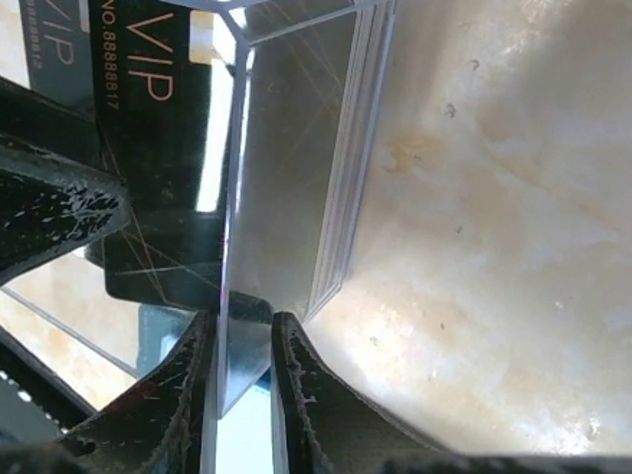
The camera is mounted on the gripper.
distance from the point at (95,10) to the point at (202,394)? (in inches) 3 inches
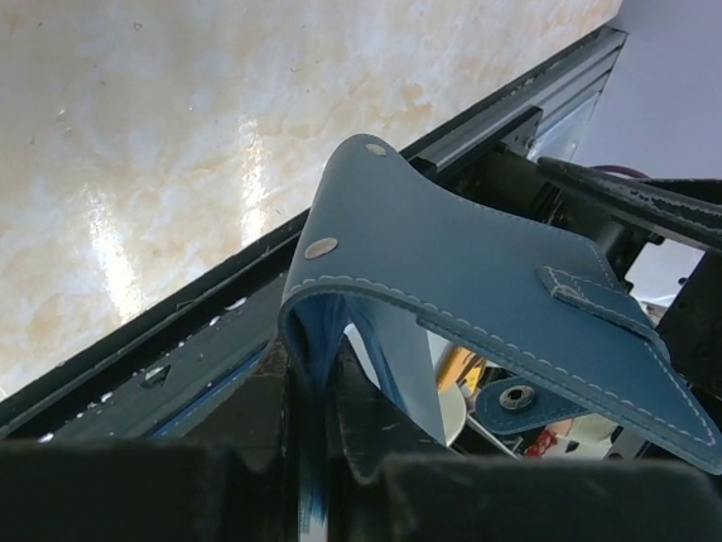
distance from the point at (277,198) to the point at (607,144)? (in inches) 24 inches
